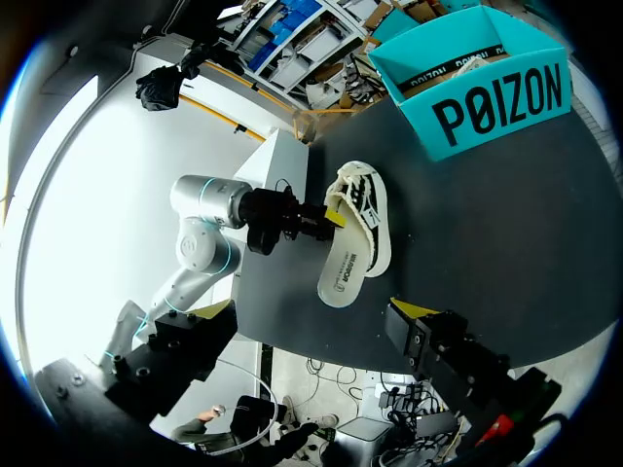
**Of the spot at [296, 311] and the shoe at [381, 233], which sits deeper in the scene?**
The spot at [296, 311].

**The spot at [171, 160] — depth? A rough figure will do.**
The depth is 142 cm.

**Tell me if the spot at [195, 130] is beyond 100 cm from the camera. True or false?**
True.

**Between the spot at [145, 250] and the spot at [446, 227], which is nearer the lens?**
The spot at [446, 227] is in front.

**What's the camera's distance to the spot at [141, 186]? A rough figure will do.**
I'd say 120 cm.

